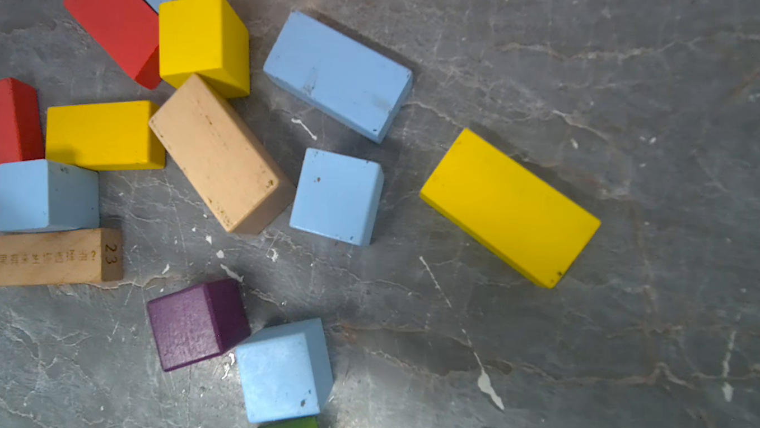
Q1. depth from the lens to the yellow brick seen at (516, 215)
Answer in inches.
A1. Somewhere near 5.7 inches.

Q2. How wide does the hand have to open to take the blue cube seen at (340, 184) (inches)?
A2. It measures about 1.2 inches.

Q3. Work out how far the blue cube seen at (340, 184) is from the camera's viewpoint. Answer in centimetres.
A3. 14.3 centimetres, roughly.

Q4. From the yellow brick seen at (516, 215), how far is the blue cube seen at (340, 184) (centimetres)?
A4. ~6.8 centimetres

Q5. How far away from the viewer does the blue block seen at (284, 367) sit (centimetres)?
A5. About 14.6 centimetres from the camera.

